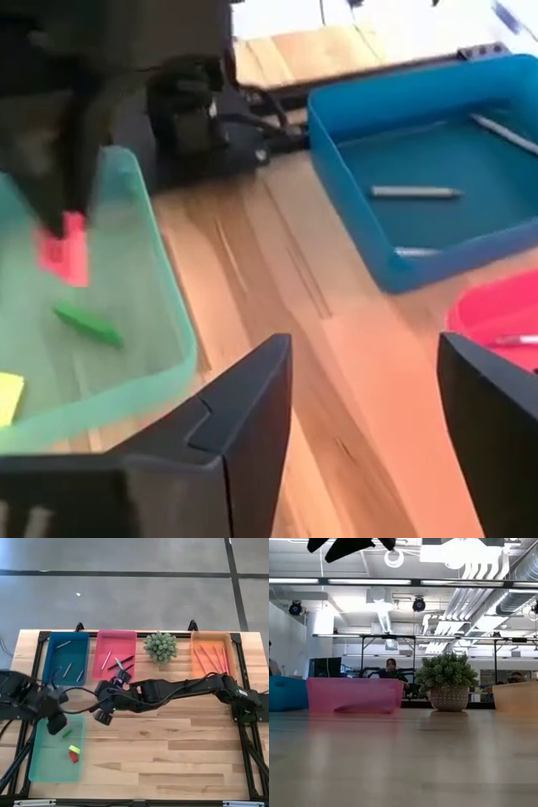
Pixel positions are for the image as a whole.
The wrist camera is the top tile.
Determine the axial distance between the fingertips and the red eraser at (x=66, y=250). Report lengths in metres. Leave out the unit. 0.120
how far is the red eraser at (x=66, y=250) off the gripper centerline, left or right in metres? Leave out the unit. Positive means right. -0.133
